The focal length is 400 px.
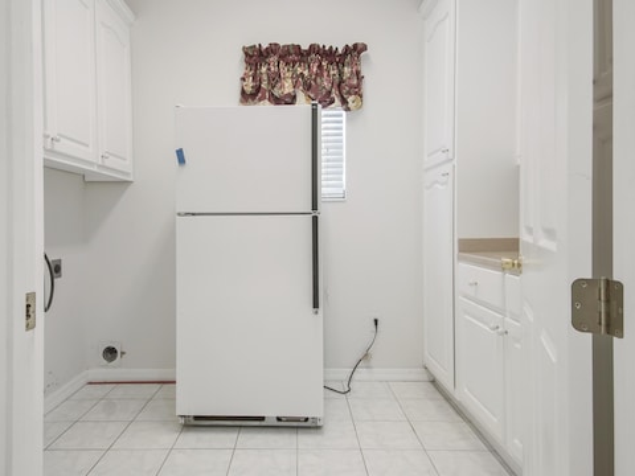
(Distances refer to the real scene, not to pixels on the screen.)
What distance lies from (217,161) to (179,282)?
65 centimetres

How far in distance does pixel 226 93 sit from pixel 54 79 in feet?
3.72

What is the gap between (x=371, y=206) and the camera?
8.99 ft

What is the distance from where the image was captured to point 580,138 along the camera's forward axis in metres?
0.63

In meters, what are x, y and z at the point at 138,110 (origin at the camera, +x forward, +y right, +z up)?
(2.61, -1.22, 0.87)

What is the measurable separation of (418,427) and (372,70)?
2.21 m

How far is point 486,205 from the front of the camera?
7.22 ft

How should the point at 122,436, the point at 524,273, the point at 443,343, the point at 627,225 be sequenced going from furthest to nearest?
the point at 443,343, the point at 122,436, the point at 524,273, the point at 627,225

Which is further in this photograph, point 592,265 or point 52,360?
point 52,360

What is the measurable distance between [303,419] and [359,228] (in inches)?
50.0

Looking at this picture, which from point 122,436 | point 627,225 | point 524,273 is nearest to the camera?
point 627,225

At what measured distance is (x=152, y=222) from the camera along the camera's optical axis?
8.66 feet

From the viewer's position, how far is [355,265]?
108 inches

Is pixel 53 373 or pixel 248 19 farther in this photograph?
pixel 248 19

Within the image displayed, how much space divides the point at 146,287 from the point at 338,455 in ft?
5.43

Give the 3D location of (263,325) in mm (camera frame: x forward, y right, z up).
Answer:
(2007, -279, -449)

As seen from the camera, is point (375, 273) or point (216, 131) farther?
point (375, 273)

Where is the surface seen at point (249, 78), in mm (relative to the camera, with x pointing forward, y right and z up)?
(2594, -458, 1057)

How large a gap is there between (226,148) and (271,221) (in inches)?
17.1

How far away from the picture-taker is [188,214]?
1.98 meters

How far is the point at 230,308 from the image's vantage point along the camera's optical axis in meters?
2.00

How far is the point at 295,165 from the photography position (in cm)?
199

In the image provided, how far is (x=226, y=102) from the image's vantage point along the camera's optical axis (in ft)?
8.70
